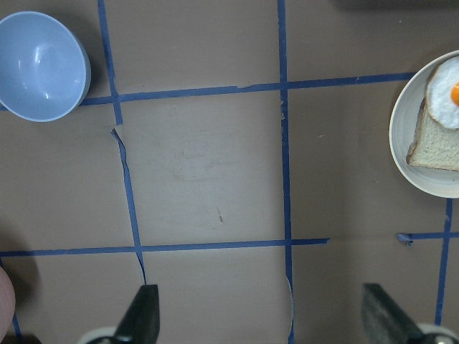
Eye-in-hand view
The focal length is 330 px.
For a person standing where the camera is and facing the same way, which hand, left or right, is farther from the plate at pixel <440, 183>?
Left.
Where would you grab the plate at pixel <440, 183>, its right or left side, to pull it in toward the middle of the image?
Left.
